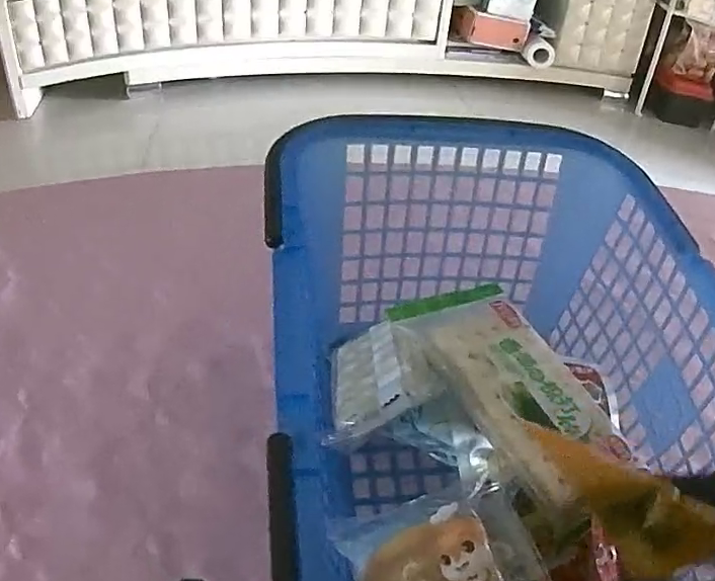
In camera coordinates, the pink tablecloth at [42, 459] has a depth of 278 mm.
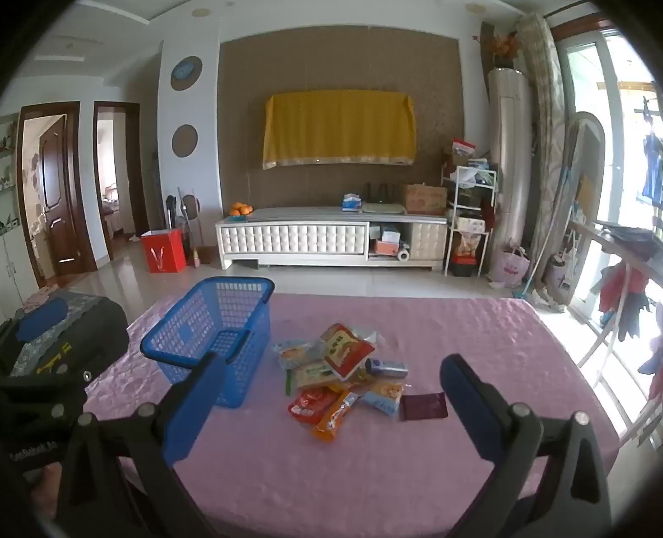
In camera coordinates, the spot at [139, 183] has a depth of 2506 mm.
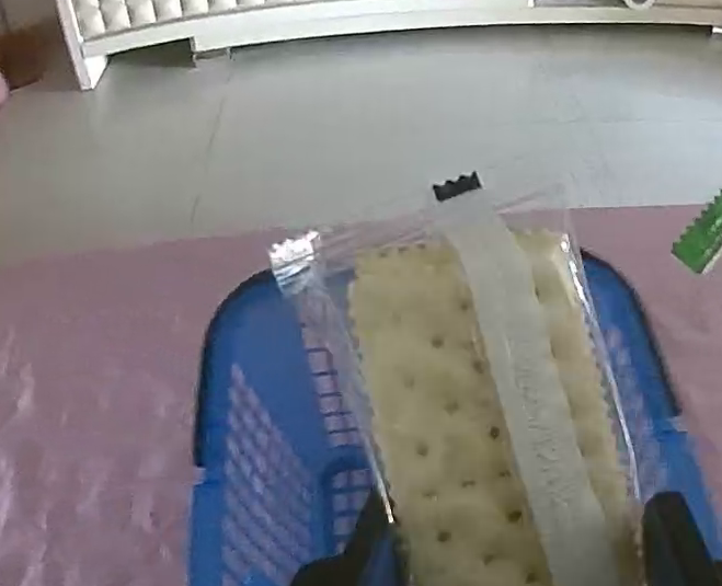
In camera coordinates, the blue basket at [251, 471] has a depth of 262 mm.
